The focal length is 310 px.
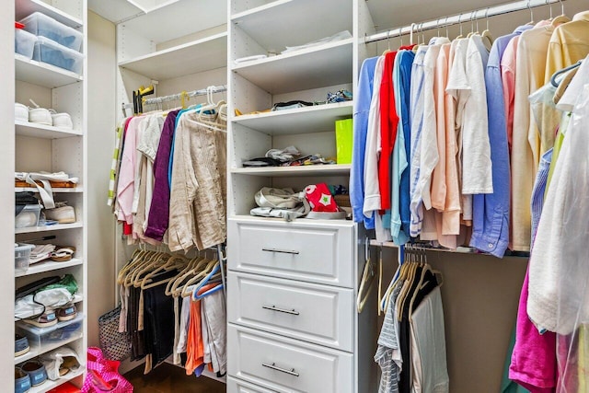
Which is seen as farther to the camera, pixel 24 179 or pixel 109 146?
pixel 109 146

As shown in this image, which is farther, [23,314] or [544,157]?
[23,314]

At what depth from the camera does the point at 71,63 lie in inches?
63.4

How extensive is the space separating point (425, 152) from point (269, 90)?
1.14 m

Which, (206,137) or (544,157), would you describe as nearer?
(544,157)

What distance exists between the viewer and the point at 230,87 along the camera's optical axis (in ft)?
5.13

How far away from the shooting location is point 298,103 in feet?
4.94

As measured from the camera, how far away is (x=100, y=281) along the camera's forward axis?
6.69ft

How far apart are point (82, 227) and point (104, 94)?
940mm

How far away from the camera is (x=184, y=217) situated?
153 cm

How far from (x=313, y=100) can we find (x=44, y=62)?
4.52 feet

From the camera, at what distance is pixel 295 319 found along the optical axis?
1353 mm

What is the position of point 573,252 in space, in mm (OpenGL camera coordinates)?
(550, -111, -606)

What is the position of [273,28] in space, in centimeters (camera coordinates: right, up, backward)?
(-11, 88, -161)

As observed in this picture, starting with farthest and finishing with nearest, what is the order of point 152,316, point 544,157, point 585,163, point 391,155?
point 152,316 → point 391,155 → point 544,157 → point 585,163

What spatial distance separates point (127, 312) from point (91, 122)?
1.21 meters

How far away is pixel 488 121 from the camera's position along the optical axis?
1003 mm

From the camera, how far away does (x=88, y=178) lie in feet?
6.40

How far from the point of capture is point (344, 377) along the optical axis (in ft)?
4.10

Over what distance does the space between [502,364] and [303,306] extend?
1.00 m

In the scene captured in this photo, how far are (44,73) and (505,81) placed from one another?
203 cm

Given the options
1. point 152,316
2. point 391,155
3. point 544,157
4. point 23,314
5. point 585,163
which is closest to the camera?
point 585,163

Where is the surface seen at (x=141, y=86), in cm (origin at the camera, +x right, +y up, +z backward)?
(-111, 80, -224)
